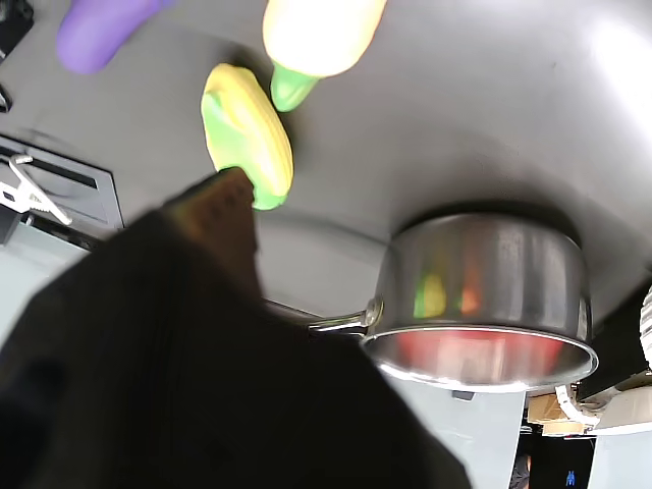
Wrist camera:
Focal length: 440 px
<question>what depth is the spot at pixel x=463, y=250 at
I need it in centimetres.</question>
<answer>28.8 cm</answer>
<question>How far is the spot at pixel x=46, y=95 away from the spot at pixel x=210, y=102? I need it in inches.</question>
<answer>6.8 in</answer>
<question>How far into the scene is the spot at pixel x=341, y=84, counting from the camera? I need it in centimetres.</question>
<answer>23.8 cm</answer>
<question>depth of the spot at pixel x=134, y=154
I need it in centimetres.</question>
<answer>34.5 cm</answer>
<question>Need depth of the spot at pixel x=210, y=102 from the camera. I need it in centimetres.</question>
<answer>23.3 cm</answer>
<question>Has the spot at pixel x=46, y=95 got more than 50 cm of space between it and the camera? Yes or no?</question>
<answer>No</answer>
